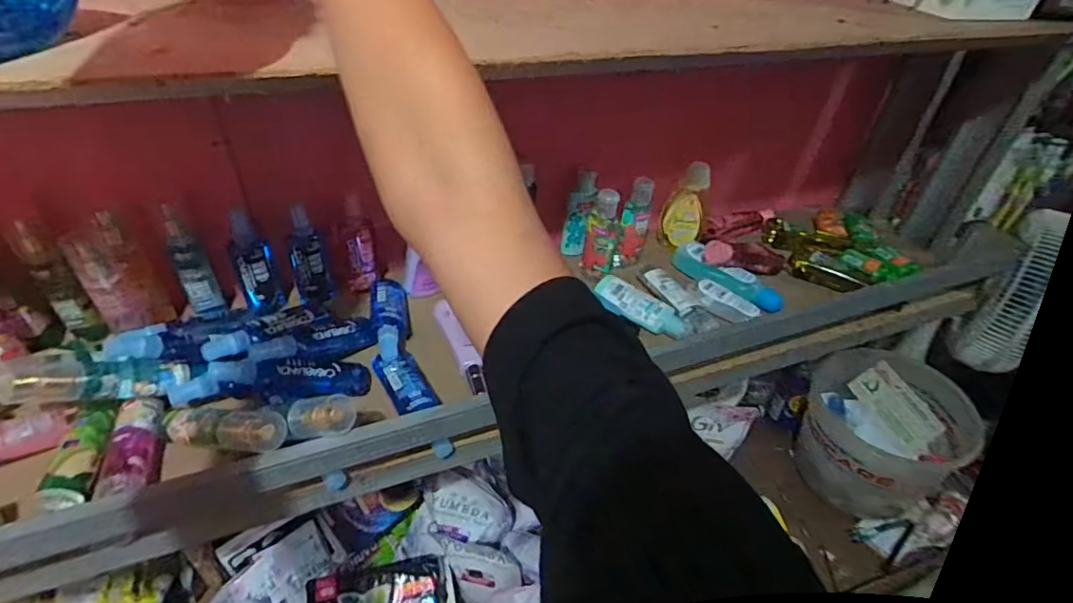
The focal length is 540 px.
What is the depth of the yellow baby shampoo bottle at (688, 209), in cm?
80.0
